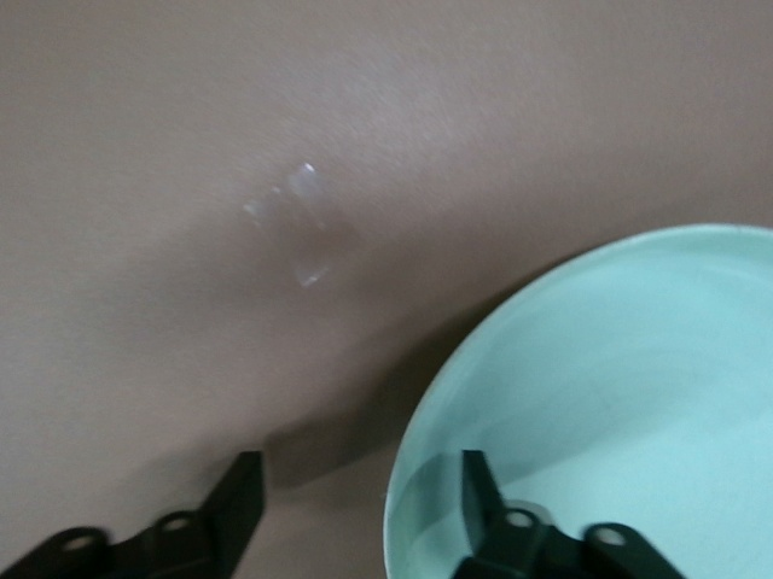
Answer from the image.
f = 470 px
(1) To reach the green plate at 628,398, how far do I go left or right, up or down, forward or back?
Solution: right: 84 millimeters; up: 32 millimeters; back: 17 millimeters
